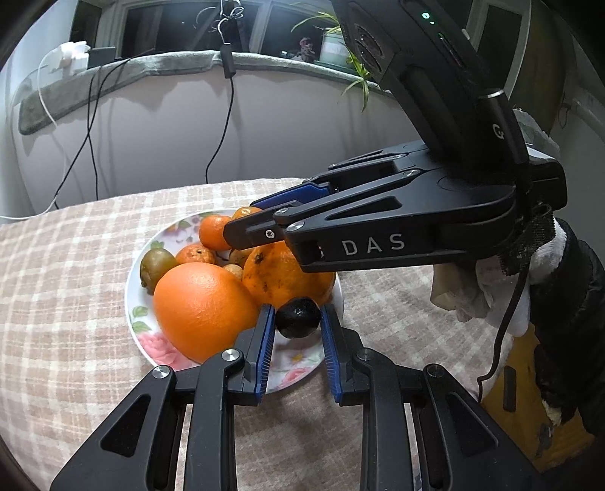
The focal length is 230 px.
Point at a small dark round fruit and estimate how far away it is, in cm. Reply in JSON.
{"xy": [297, 317], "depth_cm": 11.3}
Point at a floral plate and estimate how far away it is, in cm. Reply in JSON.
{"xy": [295, 358], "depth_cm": 15.2}
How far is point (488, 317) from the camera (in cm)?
11.3
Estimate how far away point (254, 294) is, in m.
0.160
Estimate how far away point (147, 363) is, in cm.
13.8
